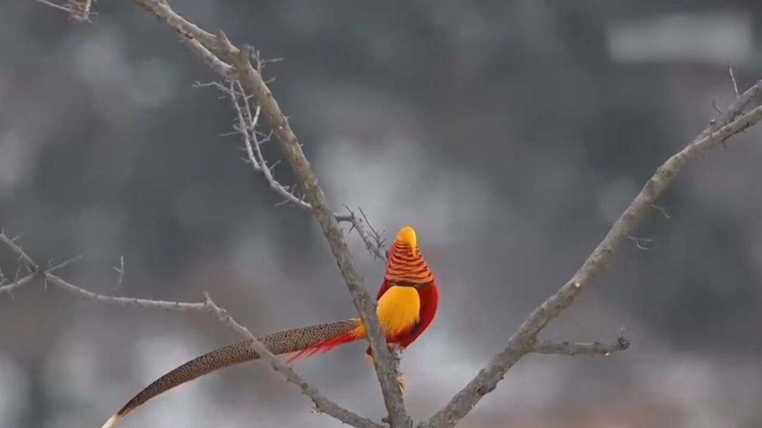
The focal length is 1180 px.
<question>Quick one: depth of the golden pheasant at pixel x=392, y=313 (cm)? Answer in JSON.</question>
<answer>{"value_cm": 279.1}</answer>
